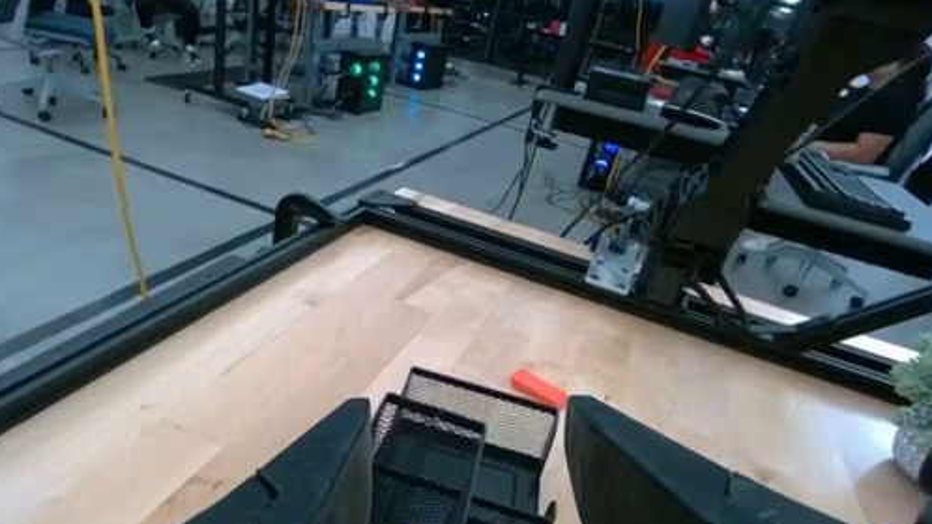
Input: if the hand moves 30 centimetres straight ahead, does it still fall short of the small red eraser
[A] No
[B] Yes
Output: [B]
